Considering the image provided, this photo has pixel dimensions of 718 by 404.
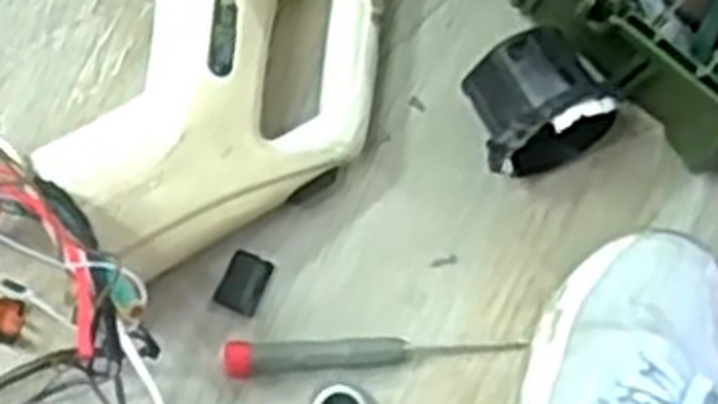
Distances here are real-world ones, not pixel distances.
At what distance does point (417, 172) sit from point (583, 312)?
0.406 feet

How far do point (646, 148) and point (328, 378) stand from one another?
0.242 meters

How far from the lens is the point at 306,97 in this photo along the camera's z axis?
0.759 m

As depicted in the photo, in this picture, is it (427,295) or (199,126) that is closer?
(199,126)

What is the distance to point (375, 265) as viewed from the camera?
2.452 feet

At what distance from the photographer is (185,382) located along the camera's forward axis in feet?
2.354

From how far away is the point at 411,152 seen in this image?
2.501 feet

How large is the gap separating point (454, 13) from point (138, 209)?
0.818 ft

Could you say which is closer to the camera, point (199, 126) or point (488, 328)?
point (199, 126)

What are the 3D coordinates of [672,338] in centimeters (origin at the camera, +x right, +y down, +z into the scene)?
(16.5, 7.1, 70.2)

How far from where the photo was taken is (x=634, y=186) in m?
0.781

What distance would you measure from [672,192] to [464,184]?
12.6cm

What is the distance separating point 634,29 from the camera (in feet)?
2.258

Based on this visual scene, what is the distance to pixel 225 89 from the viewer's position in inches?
27.13

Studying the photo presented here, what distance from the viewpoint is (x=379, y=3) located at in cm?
75.2

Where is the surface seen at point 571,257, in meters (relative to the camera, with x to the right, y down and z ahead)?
(0.123, 0.032, 0.762)

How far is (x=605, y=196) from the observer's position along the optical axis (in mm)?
774

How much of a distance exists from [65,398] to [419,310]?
20.8 cm

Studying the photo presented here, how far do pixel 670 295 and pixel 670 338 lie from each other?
0.96 inches

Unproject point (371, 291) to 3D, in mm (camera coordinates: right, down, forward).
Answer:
(6, 52, 743)
